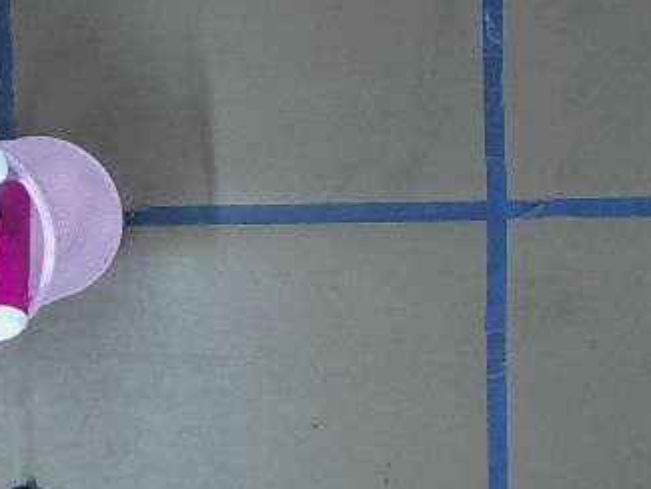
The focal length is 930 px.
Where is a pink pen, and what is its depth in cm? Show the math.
Location: (9, 271)
Edges: (6, 337), (16, 183)
Apparent size = √((16 - 6)² + (337 - 183)²) = 154 px
Physical size ≈ 6.5 cm
Distance = focal length × physical size / apparent size = 930 × 6.5 / 154 = 39.3 cm
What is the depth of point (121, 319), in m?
0.474
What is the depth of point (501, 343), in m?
0.473
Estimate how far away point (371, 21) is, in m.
0.459
